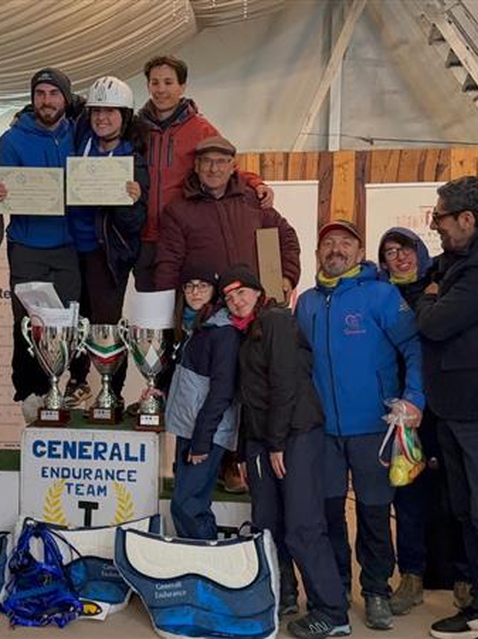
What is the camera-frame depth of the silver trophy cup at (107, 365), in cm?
365.0
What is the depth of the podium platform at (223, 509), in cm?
342.6
